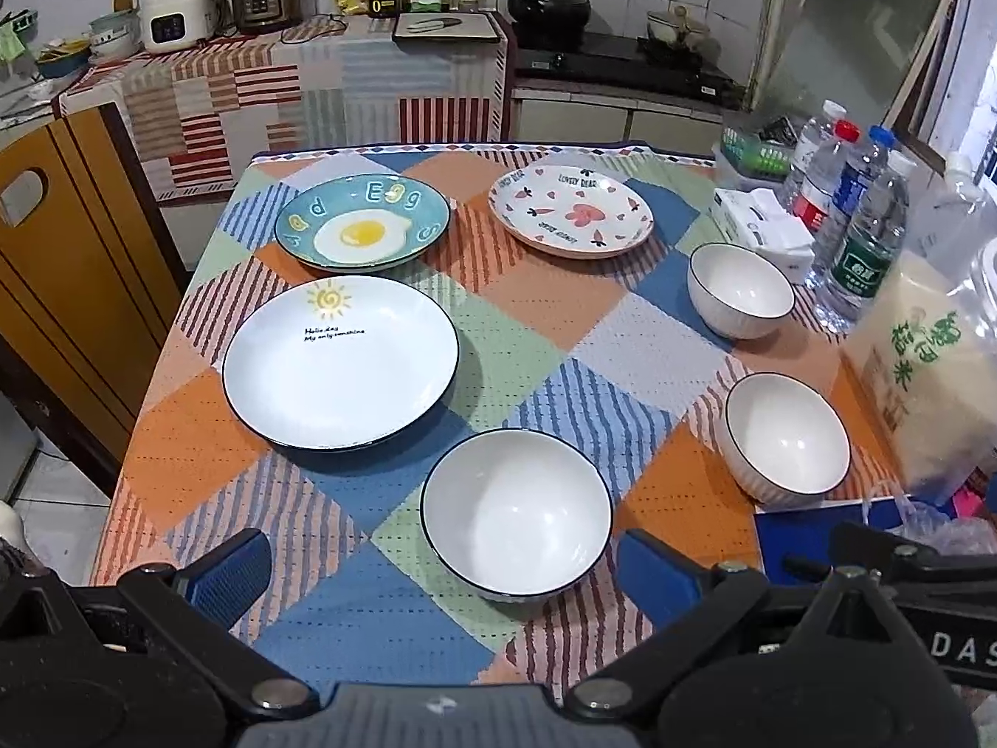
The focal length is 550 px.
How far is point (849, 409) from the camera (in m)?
0.450
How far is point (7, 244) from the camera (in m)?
0.470
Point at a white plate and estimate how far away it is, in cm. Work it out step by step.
Pixel: (339, 363)
Endpoints: (223, 378), (458, 348)
Size in the image = √((458 − 223)² + (378 − 348)²) = 237 px
True size ≈ 20.1 cm
Depth = focal length × true size / size in the image = 550 × 20.1 / 237 = 46.6 cm
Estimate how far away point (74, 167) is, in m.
0.562
